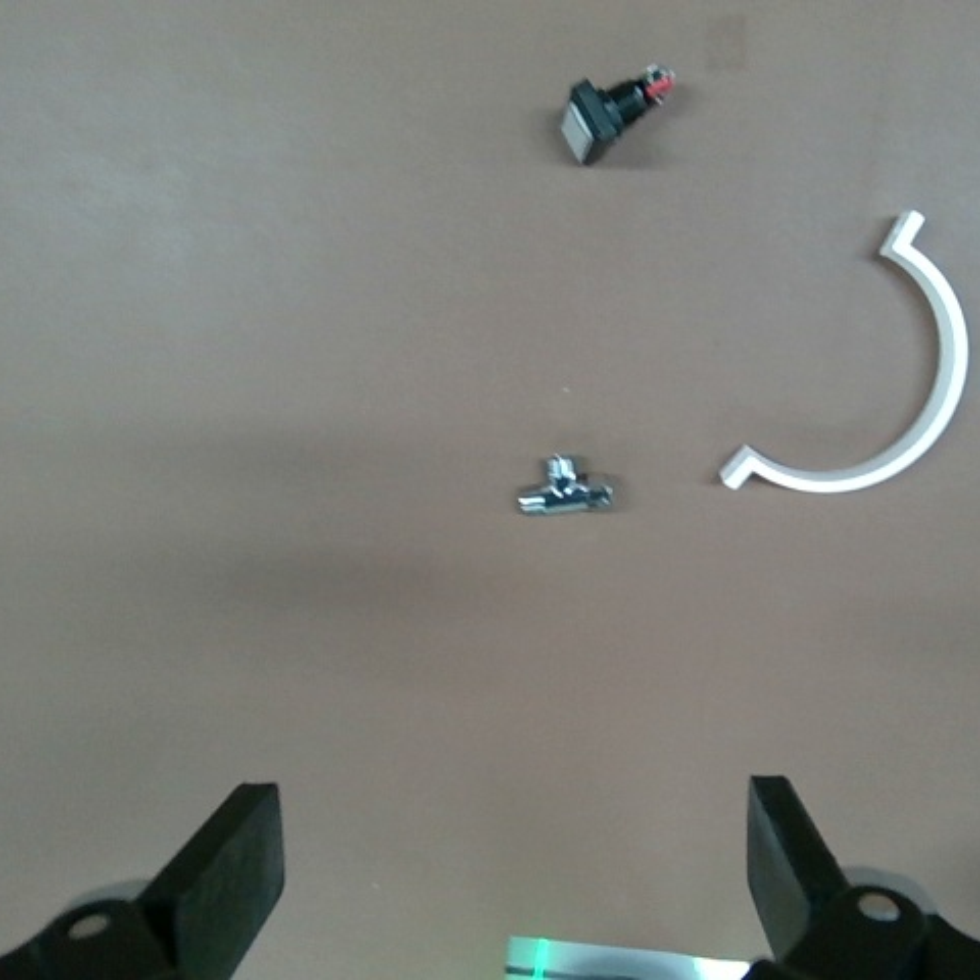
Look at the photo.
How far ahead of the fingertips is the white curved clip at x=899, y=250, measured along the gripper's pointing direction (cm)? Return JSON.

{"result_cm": 31.6}

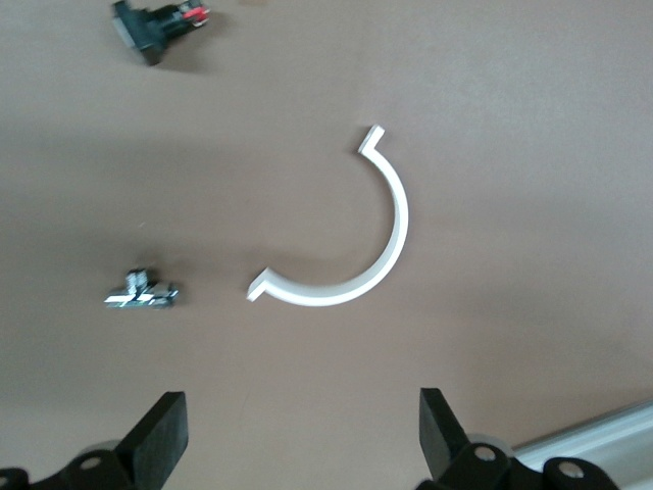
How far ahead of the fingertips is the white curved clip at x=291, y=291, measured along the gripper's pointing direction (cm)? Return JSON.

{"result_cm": 21.5}

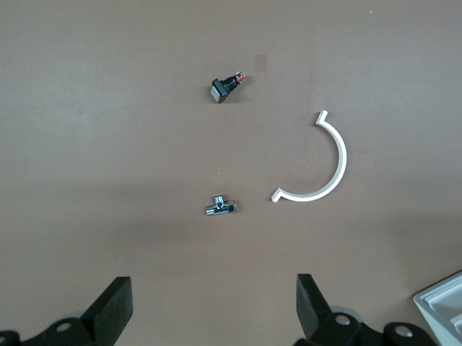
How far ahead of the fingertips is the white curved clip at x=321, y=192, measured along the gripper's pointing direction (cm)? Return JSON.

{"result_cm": 36.8}

